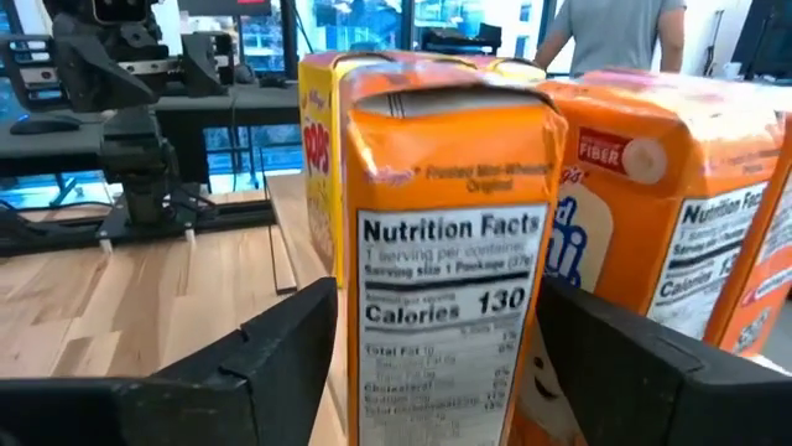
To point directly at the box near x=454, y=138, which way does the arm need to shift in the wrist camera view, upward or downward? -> up
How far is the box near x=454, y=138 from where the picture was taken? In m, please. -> 0.068
